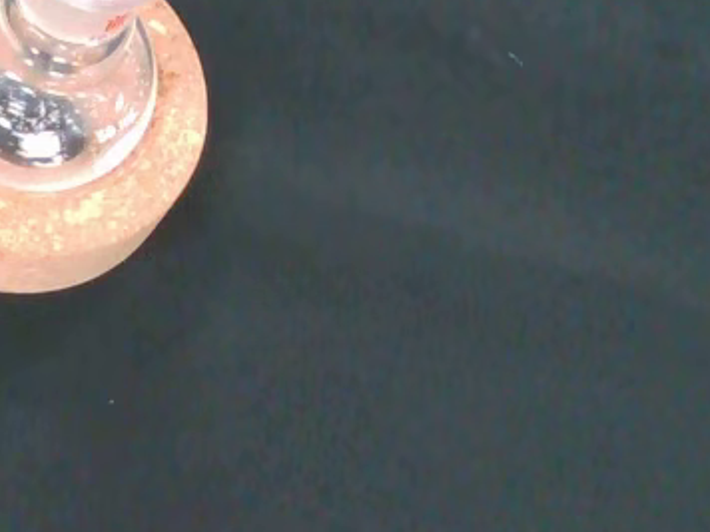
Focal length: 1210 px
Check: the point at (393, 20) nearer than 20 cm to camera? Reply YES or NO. NO
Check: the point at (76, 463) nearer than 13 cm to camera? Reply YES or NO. NO
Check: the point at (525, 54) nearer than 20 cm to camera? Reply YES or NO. NO
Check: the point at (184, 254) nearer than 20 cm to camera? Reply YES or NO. NO
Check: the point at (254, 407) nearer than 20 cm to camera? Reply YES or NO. NO
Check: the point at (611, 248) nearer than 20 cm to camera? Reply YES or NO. NO
